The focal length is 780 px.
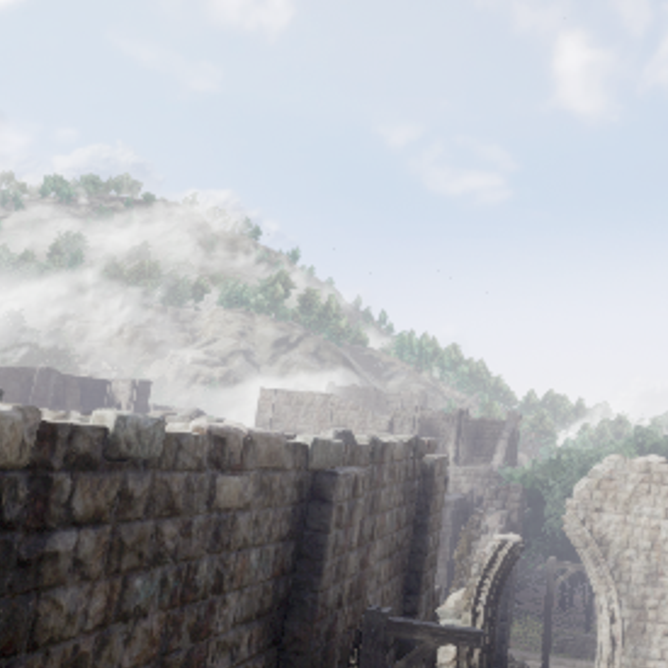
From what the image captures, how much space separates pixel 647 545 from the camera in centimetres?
1832

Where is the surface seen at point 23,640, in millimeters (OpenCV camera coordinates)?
(-2050, 2106, 6466)

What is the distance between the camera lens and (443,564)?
41527mm

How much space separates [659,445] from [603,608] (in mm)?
42735

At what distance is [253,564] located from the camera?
9704 mm

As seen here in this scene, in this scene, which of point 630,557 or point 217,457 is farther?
point 630,557

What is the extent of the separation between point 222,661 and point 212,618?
66cm

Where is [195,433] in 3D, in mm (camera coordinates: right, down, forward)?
(-1228, 943, 8318)

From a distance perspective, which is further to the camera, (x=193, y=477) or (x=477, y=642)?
(x=477, y=642)

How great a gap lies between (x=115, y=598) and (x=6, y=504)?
65.7 inches

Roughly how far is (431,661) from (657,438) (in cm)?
4487

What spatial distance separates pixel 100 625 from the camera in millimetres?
7269

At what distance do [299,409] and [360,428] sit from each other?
5.41 meters

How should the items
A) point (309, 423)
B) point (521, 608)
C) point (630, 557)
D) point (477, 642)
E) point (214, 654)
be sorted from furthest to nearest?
point (309, 423) → point (521, 608) → point (630, 557) → point (477, 642) → point (214, 654)

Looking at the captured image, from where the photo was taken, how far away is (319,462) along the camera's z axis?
10.8 meters

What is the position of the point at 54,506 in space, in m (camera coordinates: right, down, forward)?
(-1.93, 1.23, 6.58)

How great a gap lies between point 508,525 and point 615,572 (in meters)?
10.2

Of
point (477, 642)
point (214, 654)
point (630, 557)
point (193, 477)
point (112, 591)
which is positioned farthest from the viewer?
point (630, 557)

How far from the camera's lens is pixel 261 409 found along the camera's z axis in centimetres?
6797

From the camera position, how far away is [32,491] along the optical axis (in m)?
6.36

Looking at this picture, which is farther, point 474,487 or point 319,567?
point 474,487

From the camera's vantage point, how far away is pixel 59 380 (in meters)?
64.6

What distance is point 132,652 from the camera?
776cm
